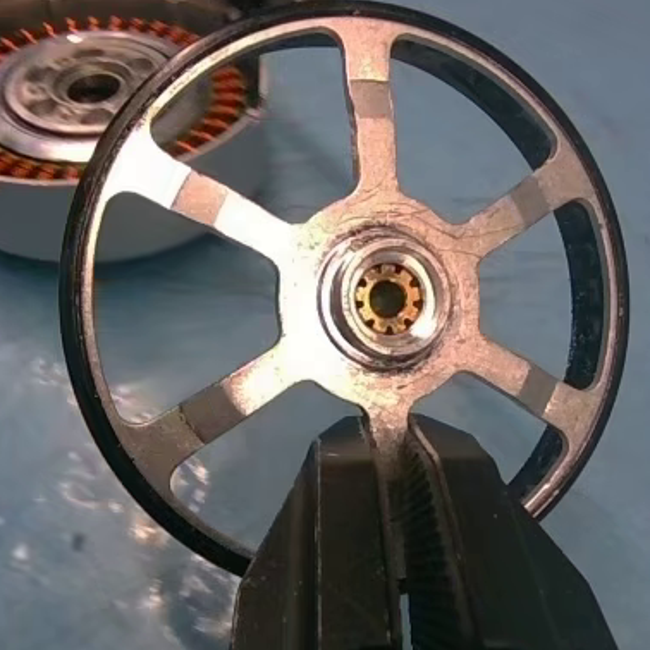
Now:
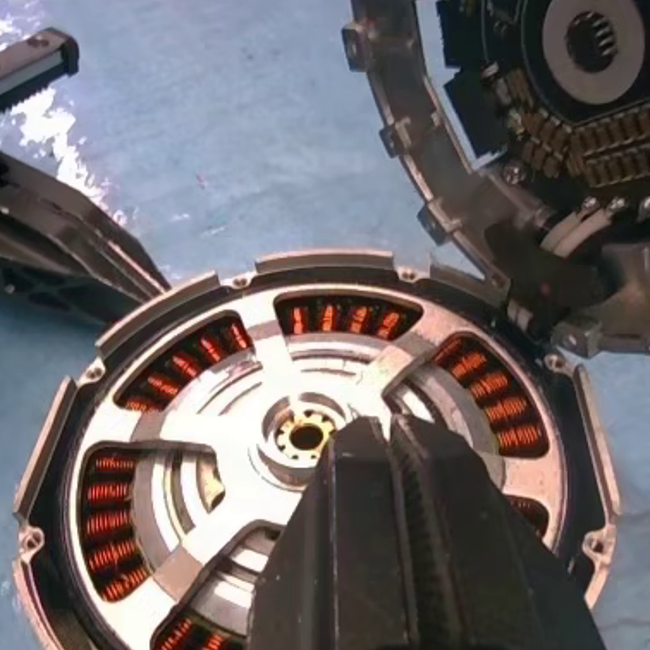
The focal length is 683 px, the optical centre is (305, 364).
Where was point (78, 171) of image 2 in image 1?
out of view
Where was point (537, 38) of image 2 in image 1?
out of view
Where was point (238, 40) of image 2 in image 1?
out of view
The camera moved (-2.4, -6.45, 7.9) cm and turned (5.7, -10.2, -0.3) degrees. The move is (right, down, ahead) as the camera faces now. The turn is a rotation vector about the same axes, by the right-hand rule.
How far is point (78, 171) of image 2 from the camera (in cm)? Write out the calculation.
Match in image 1: out of view, so can't triangulate
Depth by eye ~ 23.0 cm
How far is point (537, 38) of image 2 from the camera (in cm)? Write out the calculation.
Match in image 1: out of view, so can't triangulate
Depth by eye ~ 9.6 cm
